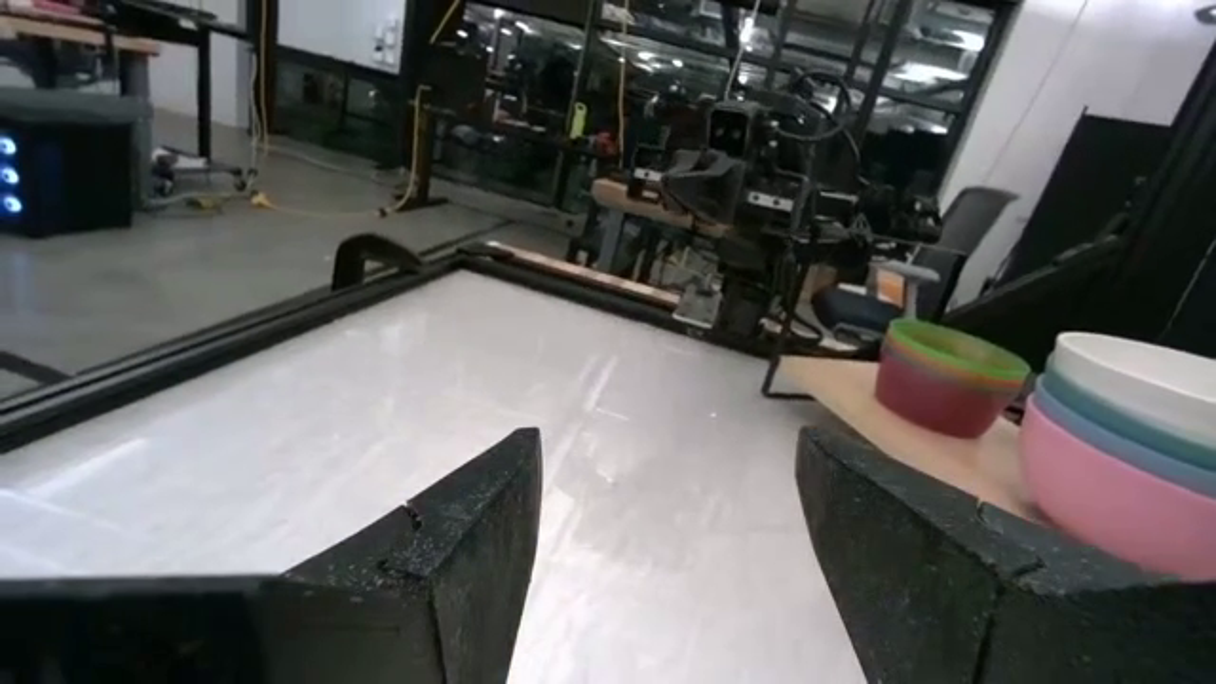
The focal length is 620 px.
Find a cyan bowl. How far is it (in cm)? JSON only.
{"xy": [1116, 428], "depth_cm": 36.4}
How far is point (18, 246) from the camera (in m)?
2.716
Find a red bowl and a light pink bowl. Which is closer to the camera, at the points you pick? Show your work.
Red bowl: pixel (935, 401), depth ~ 53.1 cm
Light pink bowl: pixel (1114, 512), depth ~ 36.7 cm
Comparison: 36.7 < 53.1
Closer: light pink bowl
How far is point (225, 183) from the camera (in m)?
4.141
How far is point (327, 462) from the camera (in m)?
0.381
